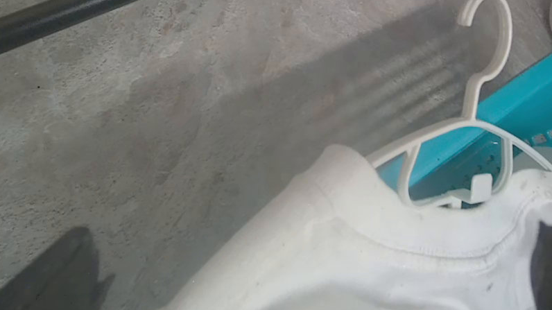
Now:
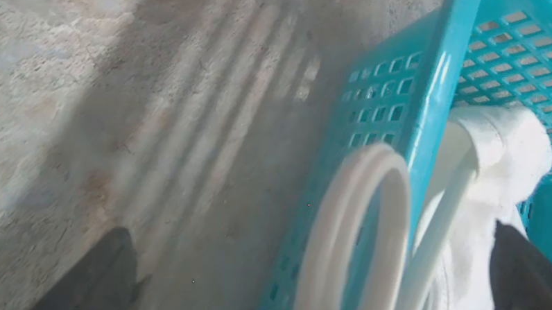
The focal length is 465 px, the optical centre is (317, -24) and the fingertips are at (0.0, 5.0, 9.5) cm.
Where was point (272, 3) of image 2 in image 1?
[451, 70]
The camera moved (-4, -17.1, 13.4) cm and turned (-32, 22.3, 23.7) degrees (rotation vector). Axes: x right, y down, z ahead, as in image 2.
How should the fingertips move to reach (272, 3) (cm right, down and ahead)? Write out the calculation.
Match in image 1: (451, 70)
Lens distortion: small
Without the rotation = (451, 70) rotated by (32, -22.3, -23.7) degrees = (240, -219)
Disparity in y = -219 - 3 = -222 px
Pixels from centre = -219 - (-24) = -195 px
Depth = (focal length * move down - pixels from centre * move ahead) / disparity = (465 * (-17.1) - (-195) * 13.4) / (-222) = (-7951.5 - (-2613)) / (-222) = -5338.5 / (-222) = 24.0 cm
Right of the camera = (x - centre x) * depth / focal length = (272 - 317) * 24.0 / 465 = -2.3 cm
Down from the camera = (y - centre y) * depth / focal length = (3 - (-24)) * 24.0 / 465 = 1.4 cm
Offset = (right, down, depth) - fingertips = (-2.3, 1.4, 24.0) - (0.0, 5.0, 9.5) = (-2.3, -3.6, 14.5) cm
Between the fingers? no
